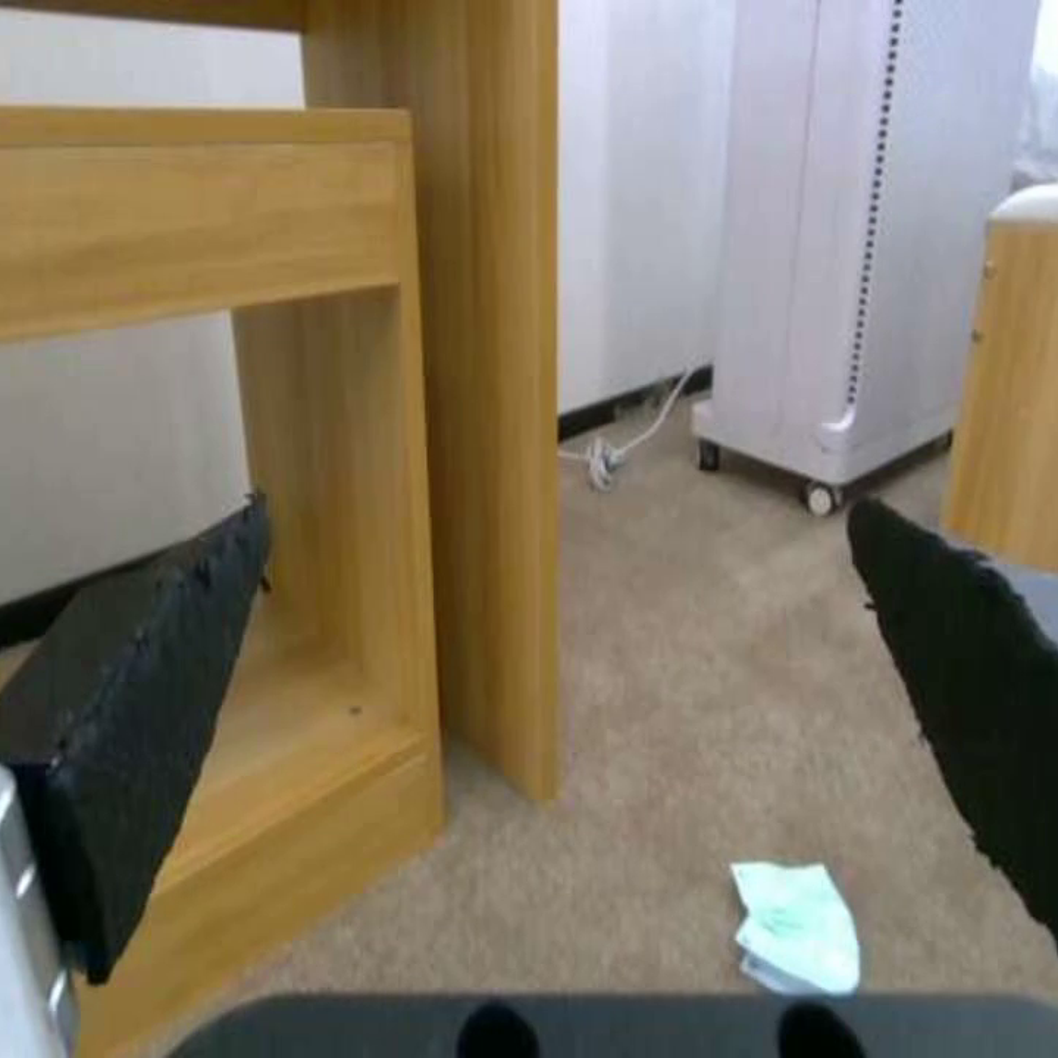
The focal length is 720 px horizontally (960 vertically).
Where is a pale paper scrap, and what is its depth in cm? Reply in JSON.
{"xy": [798, 923], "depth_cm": 60.0}
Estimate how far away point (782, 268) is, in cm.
123.8
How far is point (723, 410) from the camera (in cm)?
140.4
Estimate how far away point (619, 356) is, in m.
1.76
